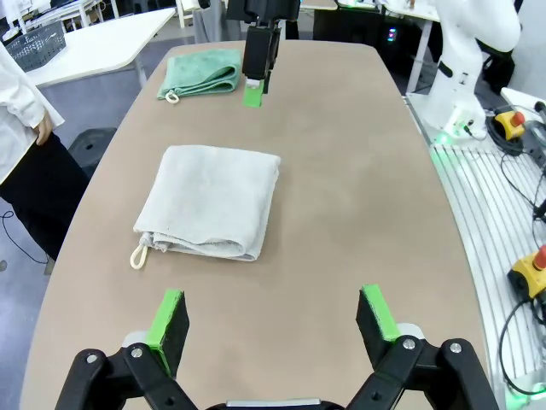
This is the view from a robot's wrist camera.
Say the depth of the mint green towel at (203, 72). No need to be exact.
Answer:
25 inches
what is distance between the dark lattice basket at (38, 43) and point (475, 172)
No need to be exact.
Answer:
62 inches
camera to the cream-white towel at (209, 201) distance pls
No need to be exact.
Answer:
17 inches
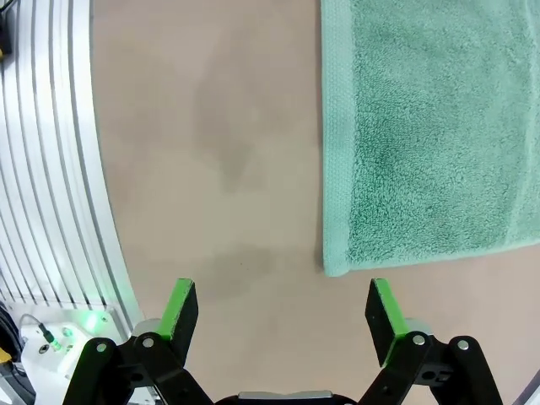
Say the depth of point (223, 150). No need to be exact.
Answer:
7 inches
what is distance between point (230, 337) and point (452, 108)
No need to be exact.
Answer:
9 inches
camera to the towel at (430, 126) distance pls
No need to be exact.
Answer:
7 inches
